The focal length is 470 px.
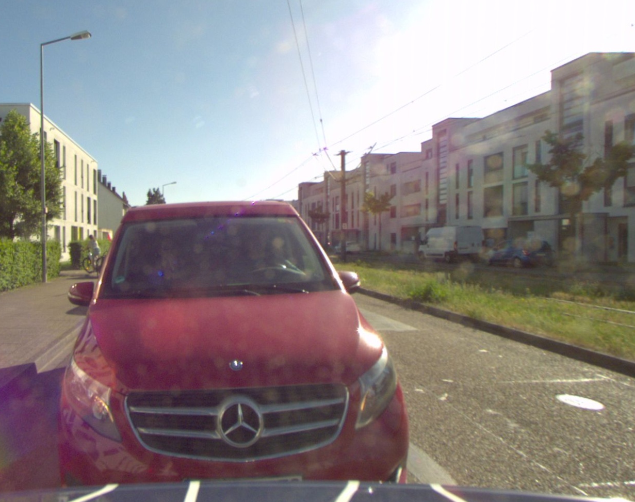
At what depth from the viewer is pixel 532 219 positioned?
3505cm

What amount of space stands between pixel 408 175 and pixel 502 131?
1602cm

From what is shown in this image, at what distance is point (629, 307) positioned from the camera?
42.0 ft

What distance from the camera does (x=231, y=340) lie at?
2.50 metres

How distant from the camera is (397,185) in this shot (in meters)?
64.0

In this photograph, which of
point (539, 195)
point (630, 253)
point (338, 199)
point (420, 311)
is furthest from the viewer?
point (338, 199)

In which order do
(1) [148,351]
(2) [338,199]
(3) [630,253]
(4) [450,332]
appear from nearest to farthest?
(1) [148,351] → (4) [450,332] → (3) [630,253] → (2) [338,199]

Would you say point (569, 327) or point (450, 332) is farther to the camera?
point (569, 327)

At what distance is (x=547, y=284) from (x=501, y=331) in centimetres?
1103

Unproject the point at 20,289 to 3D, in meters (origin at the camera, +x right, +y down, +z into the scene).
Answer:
(-9.44, 1.25, 13.07)

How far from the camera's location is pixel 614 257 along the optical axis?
35.5 m

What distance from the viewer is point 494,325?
8.58 m

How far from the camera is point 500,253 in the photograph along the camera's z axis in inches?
1203

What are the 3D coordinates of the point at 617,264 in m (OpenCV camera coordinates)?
(14.75, 0.72, 29.52)

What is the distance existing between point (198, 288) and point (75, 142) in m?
32.5

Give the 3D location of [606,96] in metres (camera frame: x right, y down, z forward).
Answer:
(17.00, -9.69, 35.10)

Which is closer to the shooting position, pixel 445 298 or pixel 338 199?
pixel 445 298

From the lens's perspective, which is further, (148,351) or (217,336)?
(217,336)

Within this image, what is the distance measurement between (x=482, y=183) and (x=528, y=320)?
127 ft

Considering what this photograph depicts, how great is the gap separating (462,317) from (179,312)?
725cm

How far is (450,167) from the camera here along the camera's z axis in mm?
50019

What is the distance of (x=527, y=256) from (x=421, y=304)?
63.7 ft

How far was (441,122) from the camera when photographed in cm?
5122
